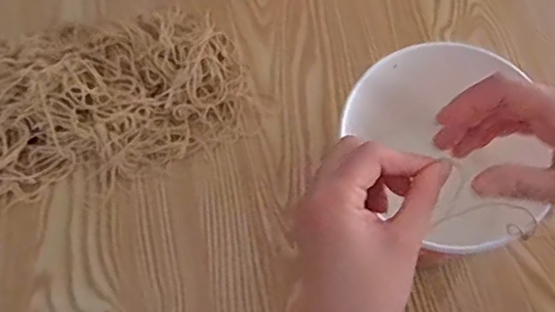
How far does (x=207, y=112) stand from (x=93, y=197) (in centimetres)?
12.5

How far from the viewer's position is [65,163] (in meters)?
0.572

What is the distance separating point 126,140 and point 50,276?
12.9cm

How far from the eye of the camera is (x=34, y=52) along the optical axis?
1.886 feet

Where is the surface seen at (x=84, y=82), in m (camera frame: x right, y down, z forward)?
(-0.172, -0.069, 0.561)

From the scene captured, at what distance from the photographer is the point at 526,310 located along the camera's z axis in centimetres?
51.0

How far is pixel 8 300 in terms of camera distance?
54.0cm

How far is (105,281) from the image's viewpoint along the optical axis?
1.775 feet

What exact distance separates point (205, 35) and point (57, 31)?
14.3cm

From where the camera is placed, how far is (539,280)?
51.8 centimetres

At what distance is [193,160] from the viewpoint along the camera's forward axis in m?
0.570

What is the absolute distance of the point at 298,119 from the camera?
0.588 meters

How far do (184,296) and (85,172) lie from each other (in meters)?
0.144

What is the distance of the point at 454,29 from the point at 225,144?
0.269 meters

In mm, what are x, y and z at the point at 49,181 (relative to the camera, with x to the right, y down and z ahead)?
(-200, 19, 569)

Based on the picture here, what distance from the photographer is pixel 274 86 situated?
598 mm

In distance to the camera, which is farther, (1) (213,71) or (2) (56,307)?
(1) (213,71)

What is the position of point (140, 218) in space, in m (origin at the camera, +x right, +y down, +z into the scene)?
(-0.118, 0.053, 0.555)

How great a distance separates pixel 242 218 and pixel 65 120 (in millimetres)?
178
